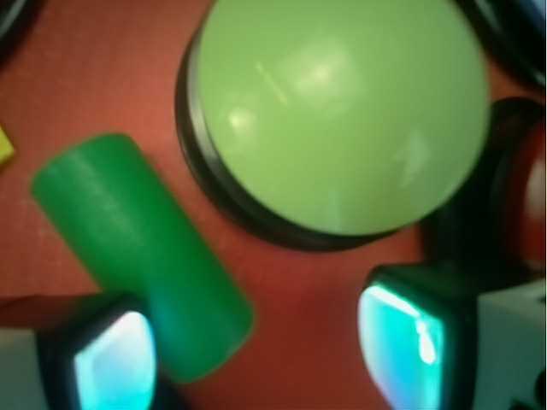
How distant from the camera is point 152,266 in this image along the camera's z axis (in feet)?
0.25

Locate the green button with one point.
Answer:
[342,111]

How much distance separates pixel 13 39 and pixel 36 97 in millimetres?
23

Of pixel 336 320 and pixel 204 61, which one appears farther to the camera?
pixel 336 320

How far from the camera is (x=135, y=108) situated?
9.5 centimetres

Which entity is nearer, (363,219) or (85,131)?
(363,219)

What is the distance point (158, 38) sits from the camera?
0.10m

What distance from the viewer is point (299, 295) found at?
102 millimetres

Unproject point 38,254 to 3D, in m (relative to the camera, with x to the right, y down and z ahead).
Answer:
(-0.078, 0.016, 0.093)

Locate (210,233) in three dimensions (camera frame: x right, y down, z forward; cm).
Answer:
(-1.7, 0.9, 9.9)

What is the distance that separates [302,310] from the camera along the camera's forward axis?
103 millimetres

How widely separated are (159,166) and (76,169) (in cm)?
2.7

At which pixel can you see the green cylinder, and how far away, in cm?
(137,248), 7.7 cm

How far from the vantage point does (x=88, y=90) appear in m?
0.09

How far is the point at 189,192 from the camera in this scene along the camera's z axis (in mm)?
98

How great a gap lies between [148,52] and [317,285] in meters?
0.10

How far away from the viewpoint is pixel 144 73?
95 millimetres

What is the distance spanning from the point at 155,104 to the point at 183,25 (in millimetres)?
30

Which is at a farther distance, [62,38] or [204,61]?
[62,38]
